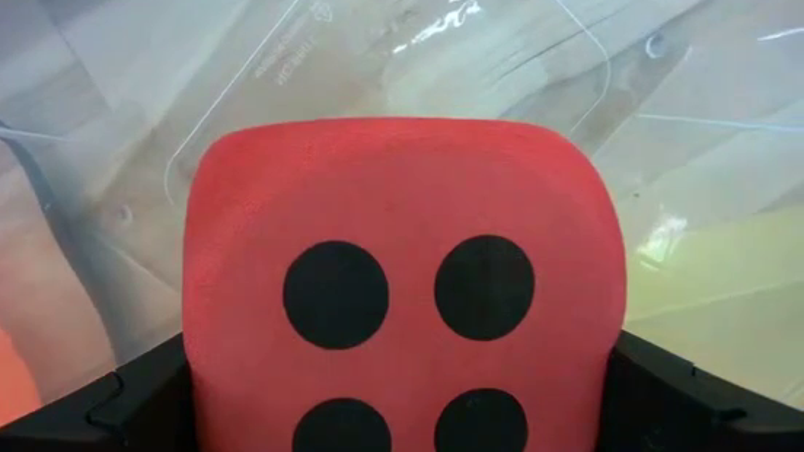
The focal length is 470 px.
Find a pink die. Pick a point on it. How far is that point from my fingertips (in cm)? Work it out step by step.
Where the fingertips would meet: pixel (385, 329), depth: about 11.0 cm
Pink die: pixel (407, 322), depth: about 7.6 cm
Forward = object depth - fingertip depth = 7.6 - 11.0 = -3.4 cm
Right of the fingertips: about 0.0 cm
Down from the fingertips: about -0.7 cm
Straight-line distance = sqrt(forward^2 + right^2 + down^2) = sqrt((-3.4)^2 + 0.0^2 + (-0.7)^2) = 3.5 cm
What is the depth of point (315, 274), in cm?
7.4
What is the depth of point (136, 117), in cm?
15.4
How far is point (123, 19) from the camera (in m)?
0.145
